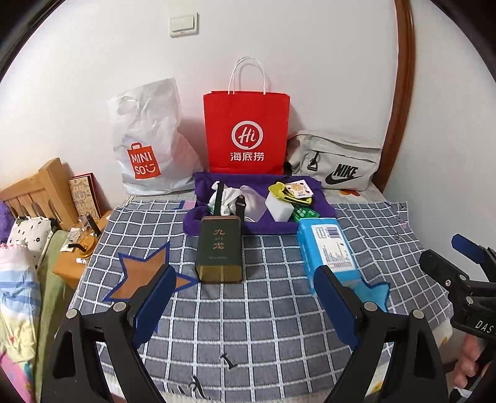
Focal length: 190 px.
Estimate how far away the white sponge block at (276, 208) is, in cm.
47.0
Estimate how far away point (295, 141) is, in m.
0.554
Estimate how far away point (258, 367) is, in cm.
22.2
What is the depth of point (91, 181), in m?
0.630
